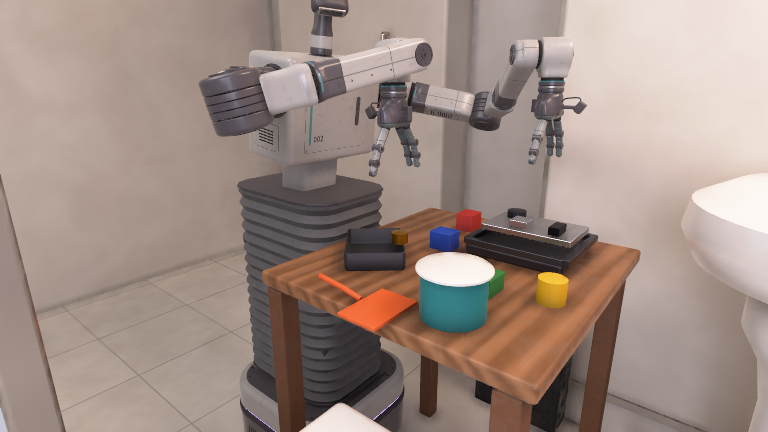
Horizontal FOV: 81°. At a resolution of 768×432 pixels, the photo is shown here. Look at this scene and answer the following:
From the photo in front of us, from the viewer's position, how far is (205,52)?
289.9 cm

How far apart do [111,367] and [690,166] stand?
2.341m

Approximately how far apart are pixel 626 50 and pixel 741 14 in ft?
0.853

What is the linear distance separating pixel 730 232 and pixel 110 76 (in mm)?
2865

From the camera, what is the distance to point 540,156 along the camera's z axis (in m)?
2.219

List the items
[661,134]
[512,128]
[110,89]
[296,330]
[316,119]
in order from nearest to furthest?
[296,330] < [316,119] < [661,134] < [512,128] < [110,89]

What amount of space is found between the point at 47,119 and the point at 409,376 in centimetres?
224.1

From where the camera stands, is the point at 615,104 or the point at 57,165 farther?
the point at 57,165

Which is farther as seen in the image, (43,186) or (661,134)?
(43,186)

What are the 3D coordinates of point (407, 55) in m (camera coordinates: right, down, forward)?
(0.046, -0.312, 0.868)

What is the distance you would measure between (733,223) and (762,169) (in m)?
0.551

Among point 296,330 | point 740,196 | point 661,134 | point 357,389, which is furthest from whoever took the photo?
point 357,389

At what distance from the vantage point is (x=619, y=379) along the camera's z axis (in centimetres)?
151.3

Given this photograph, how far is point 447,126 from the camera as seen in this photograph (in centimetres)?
228.1

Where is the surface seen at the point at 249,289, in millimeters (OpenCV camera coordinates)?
(-445, 243, 1478)

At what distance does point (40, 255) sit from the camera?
7.887ft

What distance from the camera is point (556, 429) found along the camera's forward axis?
161.4cm

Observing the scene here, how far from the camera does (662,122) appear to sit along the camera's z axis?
4.163ft

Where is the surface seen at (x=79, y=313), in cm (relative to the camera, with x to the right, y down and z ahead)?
(-167.0, 53.5, 245.1)

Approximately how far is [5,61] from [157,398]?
177.2cm

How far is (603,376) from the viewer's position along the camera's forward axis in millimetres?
1216

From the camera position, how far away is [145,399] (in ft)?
5.860
